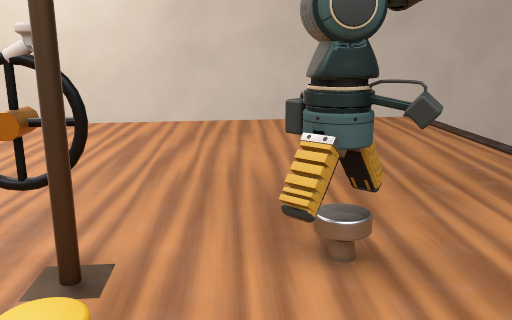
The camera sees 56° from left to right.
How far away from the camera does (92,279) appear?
461 millimetres

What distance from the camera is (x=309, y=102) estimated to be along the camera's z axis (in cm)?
46.1

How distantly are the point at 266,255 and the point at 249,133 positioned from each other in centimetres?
74.7

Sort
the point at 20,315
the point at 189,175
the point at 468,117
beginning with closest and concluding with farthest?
the point at 20,315 → the point at 189,175 → the point at 468,117

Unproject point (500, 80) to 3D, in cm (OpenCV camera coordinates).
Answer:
(146.0, -47.5, 286.4)

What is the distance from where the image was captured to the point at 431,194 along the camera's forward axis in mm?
713

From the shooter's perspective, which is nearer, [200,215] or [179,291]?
[179,291]

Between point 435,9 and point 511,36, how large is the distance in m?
0.494

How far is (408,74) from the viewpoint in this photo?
9.234ft

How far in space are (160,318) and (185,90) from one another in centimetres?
242.8

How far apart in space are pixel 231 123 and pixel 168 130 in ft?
0.654

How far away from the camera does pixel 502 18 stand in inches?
109.48

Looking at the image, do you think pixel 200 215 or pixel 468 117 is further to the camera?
pixel 468 117

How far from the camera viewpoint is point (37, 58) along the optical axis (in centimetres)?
40.2

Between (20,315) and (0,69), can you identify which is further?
(0,69)

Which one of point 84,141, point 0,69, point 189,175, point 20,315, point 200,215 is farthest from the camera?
point 0,69

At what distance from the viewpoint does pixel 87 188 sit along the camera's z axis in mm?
762

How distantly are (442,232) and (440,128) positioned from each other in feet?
2.527

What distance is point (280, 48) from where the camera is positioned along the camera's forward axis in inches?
107.34

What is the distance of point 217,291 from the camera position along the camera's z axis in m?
0.435

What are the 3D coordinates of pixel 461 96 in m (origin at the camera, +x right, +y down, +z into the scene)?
(1.229, -0.380, 2.868)

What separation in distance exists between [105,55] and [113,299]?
2.454m

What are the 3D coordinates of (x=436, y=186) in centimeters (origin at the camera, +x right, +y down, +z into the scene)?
(28.4, 4.2, 75.4)
